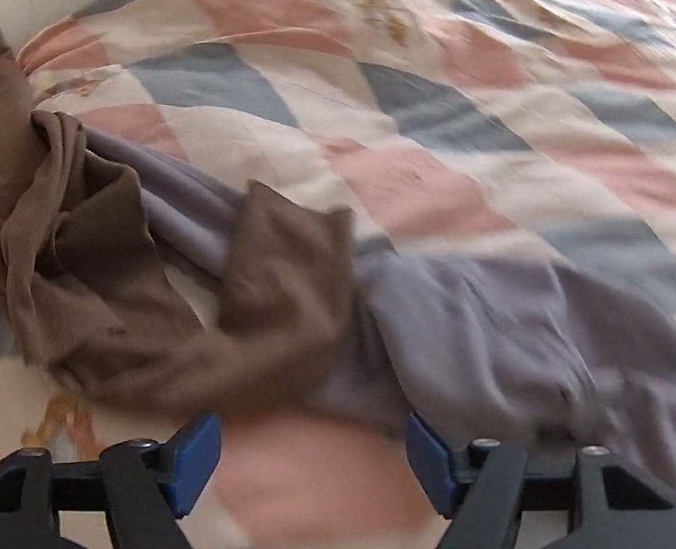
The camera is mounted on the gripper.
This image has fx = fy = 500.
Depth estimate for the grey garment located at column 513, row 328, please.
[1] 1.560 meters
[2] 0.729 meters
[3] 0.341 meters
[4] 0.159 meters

3

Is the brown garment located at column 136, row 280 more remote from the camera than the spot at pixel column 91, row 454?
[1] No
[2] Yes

2

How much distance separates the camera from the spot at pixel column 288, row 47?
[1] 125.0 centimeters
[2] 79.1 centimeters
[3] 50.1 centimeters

3

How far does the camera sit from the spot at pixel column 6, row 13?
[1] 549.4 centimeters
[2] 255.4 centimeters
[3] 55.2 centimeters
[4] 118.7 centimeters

3

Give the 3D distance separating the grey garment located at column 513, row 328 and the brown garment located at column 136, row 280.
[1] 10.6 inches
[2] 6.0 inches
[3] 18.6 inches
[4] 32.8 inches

1

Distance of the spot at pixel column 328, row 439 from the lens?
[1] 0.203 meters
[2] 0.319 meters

2

